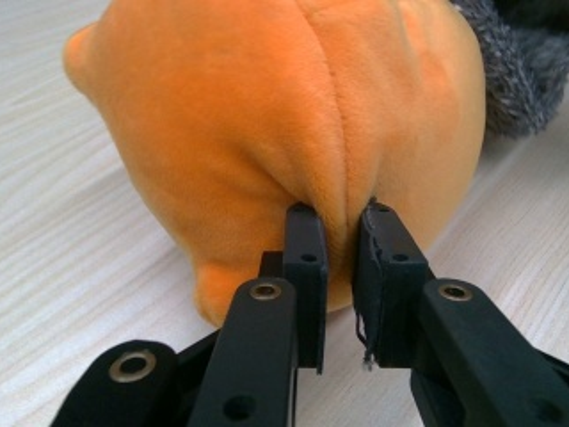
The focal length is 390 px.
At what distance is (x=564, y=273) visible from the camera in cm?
16.2

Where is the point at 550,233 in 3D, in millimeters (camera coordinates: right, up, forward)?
(126, -10, 175)

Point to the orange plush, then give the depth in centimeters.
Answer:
(283, 114), 8.9 centimeters

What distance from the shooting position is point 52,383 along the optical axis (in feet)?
0.460

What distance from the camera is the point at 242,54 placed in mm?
81

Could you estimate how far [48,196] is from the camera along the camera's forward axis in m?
0.195

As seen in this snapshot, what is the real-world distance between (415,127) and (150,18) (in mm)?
68

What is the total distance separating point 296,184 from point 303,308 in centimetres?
2.9

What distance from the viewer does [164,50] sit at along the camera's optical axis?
0.088 meters

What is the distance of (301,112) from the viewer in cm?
8.8

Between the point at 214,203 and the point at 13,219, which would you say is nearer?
the point at 214,203

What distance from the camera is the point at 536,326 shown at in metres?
0.147

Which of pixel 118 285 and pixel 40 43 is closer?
pixel 118 285

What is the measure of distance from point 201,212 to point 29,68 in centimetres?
24.6

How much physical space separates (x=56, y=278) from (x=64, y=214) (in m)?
0.035

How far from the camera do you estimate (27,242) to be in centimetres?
17.8

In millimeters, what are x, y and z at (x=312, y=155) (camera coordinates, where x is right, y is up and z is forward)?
(6, 13, 84)

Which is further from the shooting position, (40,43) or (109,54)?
(40,43)
